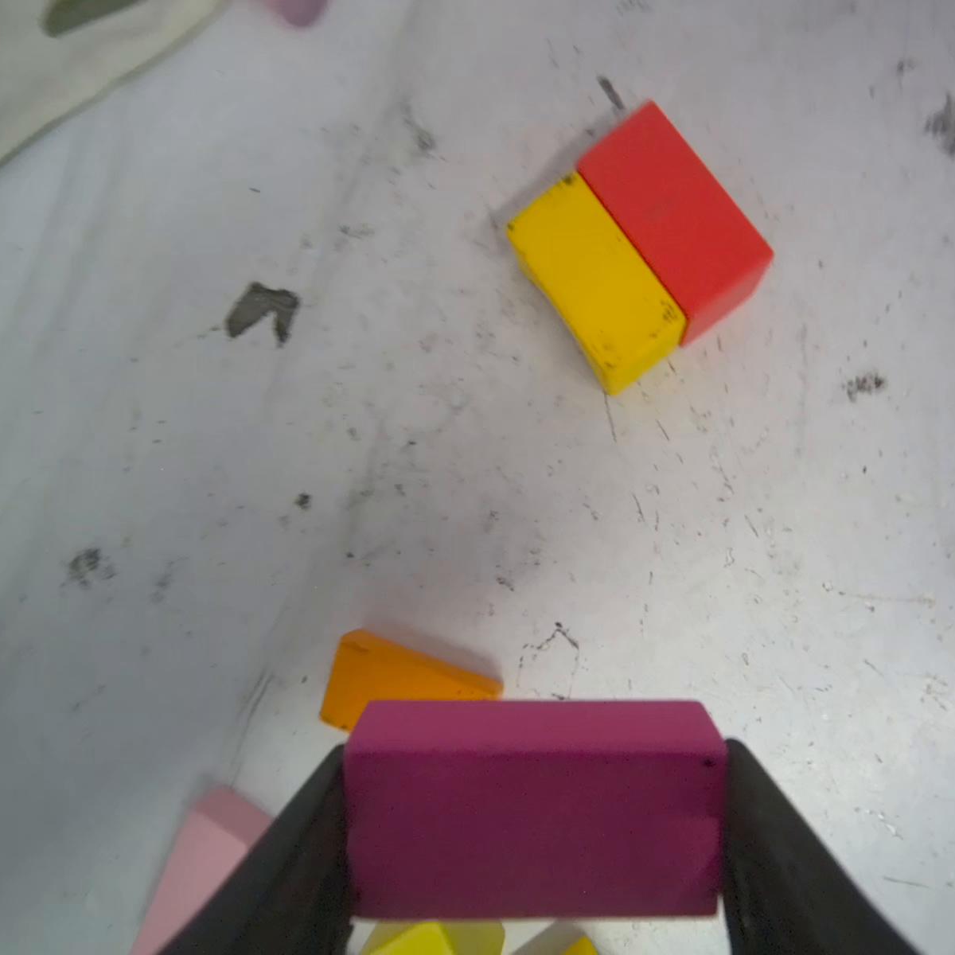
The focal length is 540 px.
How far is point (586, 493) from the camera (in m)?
0.19
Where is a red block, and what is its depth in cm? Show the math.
Pixel: (704, 250)
Edge pixels: (637, 248), (718, 183)
Span in pixels = √((718 - 637)² + (248 - 183)²) = 104 px
Physical span ≈ 2.9 cm
Depth = focal length × physical span / span in pixels = 540 × 2.9 / 104 = 15.1 cm
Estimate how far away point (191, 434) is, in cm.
21.6
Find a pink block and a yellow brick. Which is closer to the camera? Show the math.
Pink block: pixel (518, 810), depth ≈ 8.4 cm
Yellow brick: pixel (625, 320), depth ≈ 16.2 cm
Compare the depths: 8.4 < 16.2
Closer: pink block
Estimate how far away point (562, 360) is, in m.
0.19
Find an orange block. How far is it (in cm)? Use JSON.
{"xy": [375, 671], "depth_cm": 18.2}
